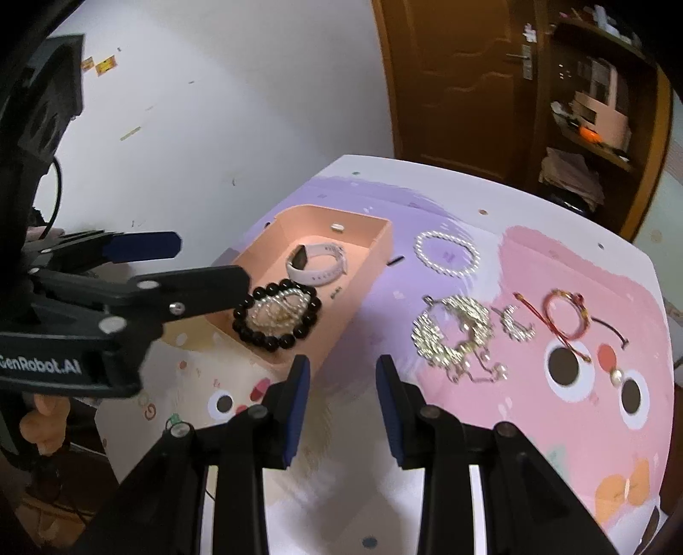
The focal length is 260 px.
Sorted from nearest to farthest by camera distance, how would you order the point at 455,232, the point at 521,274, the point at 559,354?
the point at 559,354 < the point at 521,274 < the point at 455,232

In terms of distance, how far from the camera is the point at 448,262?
0.884 ft

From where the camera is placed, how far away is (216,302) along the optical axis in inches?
3.67

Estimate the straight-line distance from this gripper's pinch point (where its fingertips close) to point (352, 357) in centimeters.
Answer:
9.5

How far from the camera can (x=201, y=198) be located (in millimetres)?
725

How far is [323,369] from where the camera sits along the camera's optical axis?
8.65 inches

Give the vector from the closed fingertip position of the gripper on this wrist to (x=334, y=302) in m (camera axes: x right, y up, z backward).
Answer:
(-0.007, 0.030, -0.075)

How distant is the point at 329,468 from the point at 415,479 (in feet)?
0.21

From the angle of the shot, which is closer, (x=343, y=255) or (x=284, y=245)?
(x=343, y=255)

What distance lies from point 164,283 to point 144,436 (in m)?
0.25

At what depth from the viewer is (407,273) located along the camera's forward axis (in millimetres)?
270

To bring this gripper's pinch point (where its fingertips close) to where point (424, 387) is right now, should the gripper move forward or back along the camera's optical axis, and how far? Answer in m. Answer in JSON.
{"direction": "forward", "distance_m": 0.065}

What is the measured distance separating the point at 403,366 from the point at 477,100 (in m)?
1.46

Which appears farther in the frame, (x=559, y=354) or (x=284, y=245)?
(x=284, y=245)

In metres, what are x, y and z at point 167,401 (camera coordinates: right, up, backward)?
(-0.186, -0.115, -0.216)

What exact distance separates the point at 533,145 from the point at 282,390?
152.1cm

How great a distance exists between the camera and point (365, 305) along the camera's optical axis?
254 mm

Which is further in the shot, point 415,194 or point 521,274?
point 415,194

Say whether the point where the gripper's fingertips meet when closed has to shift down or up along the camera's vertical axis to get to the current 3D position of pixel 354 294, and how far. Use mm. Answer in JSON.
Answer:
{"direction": "up", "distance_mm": 36}

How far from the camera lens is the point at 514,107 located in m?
0.84

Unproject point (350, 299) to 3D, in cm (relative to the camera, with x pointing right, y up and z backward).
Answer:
(0.7, -0.5, -22.9)

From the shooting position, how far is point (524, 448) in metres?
0.05

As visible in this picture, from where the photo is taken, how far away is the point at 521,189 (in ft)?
3.79

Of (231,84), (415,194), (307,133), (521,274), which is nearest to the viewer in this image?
(521,274)

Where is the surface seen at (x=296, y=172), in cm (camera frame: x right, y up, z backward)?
(-19.2, 51.3, -100.4)

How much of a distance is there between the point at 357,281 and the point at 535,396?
0.19m

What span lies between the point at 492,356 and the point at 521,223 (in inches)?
8.55
